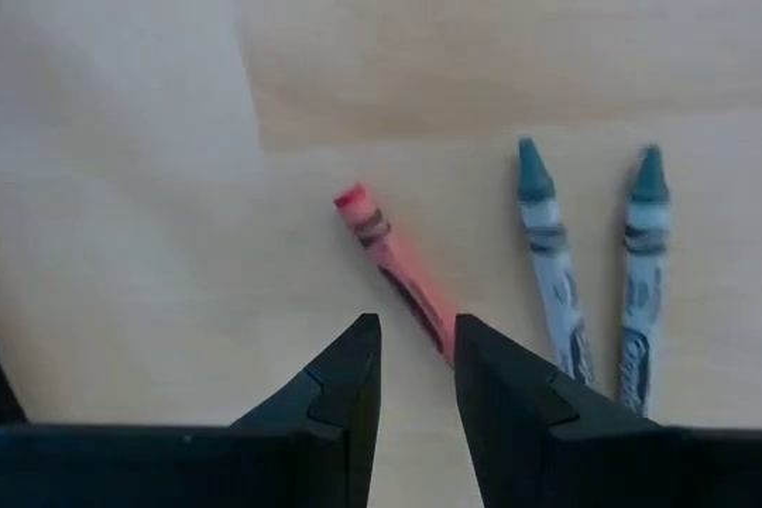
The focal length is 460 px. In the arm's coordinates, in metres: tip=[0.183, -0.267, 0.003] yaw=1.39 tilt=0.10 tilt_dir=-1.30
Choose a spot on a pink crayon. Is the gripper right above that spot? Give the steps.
Pink crayon: at (402, 270)
Where the gripper would land: (422, 308)
Offset right in the picture ≈ -0.005 m
Offset up in the picture ≈ 0.011 m
Picture right, in the arm's axes = (cos(yaw), sin(yaw)) = (cos(1.39), sin(1.39)) = (0.180, 0.984)
Picture up, in the arm's axes = (-sin(yaw), cos(yaw)) = (-0.984, 0.180)
Move = offset right × picture right + offset up × picture up = -0.005 × (0.180, 0.984) + 0.011 × (-0.984, 0.180) = (-0.012, -0.003) m
New position = tip + move = (0.183, -0.267) + (-0.012, -0.003) = (0.171, -0.270) m
Length of the move = √((-0.012)² + (-0.003)²) = 0.012 m
Lined up (within 0.02 m)? 0.012 < 0.02, so yes
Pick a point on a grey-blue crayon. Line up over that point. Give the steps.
Grey-blue crayon: at (538, 202)
Where the gripper would land: (422, 308)
Offset right in the picture ≈ 0.026 m
Offset up in the picture ≈ 0.031 m
Picture right, in the arm's axes = (cos(yaw), sin(yaw)) = (cos(1.39), sin(1.39)) = (0.180, 0.984)
Picture up, in the arm's axes = (-sin(yaw), cos(yaw)) = (-0.984, 0.180)
Move = offset right × picture right + offset up × picture up = 0.026 × (0.180, 0.984) + 0.031 × (-0.984, 0.180) = (-0.026, 0.031) m
New position = tip + move = (0.183, -0.267) + (-0.026, 0.031) = (0.157, -0.236) m
Length of the move = √((-0.026)² + 0.031²) = 0.040 m
Already lined up (within 0.02 m)? 0.040 ≥ 0.02, so no
